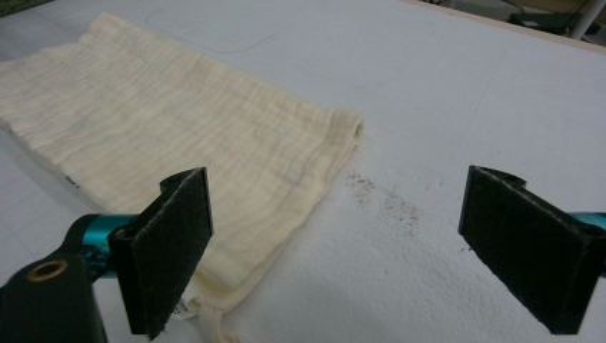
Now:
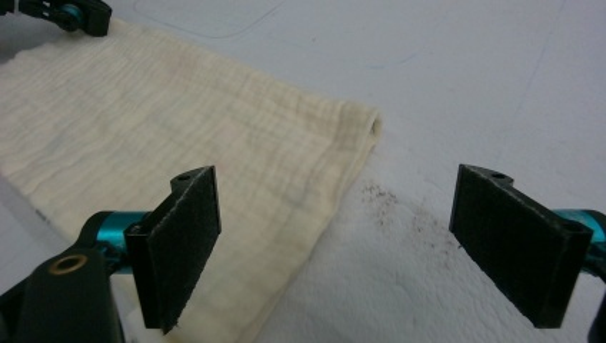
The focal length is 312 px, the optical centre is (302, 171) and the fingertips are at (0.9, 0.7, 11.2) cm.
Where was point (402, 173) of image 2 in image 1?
[378, 166]
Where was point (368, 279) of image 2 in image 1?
[350, 241]
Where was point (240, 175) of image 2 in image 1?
[248, 159]
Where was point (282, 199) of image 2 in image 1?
[283, 179]
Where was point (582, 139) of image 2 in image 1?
[513, 150]
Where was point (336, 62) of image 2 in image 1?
[328, 79]
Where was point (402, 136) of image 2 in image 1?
[378, 140]
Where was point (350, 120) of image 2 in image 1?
[340, 122]
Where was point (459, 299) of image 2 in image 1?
[419, 257]
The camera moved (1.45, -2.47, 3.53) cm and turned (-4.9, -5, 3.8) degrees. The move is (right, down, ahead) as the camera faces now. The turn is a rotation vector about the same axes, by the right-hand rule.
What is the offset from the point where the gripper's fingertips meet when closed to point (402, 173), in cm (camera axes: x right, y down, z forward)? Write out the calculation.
In image 1: (378, 166)
Lens distortion: small
Without the rotation = (378, 166) rotated by (4.9, 5, -3.8) degrees = (407, 133)
Shift in y = 133 − 173 = -40 px
Pixels from centre = 133 − 171 = -38 px
Depth = (focal length × move down − pixels from centre × move ahead) / shift = (312 × (-2.47) − (-38) × 3.53) / (-40) = (-770.64 − (-134.14)) / (-40) = -636.5 / (-40) = 15.9 cm
Right of the camera = (x − centre x) × depth / focal length = (402 − 302) × 15.9 / 312 = 5.1 cm
Down from the camera = (y − centre y) × depth / focal length = (173 − 171) × 15.9 / 312 = 0.1 cm
Offset = (right, down, depth) − fingertips = (5.1, 0.1, 15.9) − (0.9, 0.7, 11.2) = (4.2, -0.6, 4.7) cm
Would the fingertips close on that exact spot? no
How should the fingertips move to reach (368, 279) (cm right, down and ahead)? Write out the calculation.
In image 1: (350, 241)
Lens distortion: small
Without the rotation = (350, 241) rotated by (4.9, 5, -3.8) degrees = (381, 210)
Shift in y = 210 − 279 = -69 px
Pixels from centre = 210 − 171 = 39 px
Depth = (focal length × move down − pixels from centre × move ahead) / shift = (312 × (-2.47) − 39 × 3.53) / (-69) = (-770.64 − 137.67) / (-69) = -908.31 / (-69) = 13.2 cm
Right of the camera = (x − centre x) × depth / focal length = (368 − 302) × 13.2 / 312 = 2.8 cm
Down from the camera = (y − centre y) × depth / focal length = (279 − 171) × 13.2 / 312 = 4.6 cm
Offset = (right, down, depth) − fingertips = (2.8, 4.6, 13.2) − (0.9, 0.7, 11.2) = (1.9, 3.9, 2.0) cm
Would the fingertips close on that exact spot? no
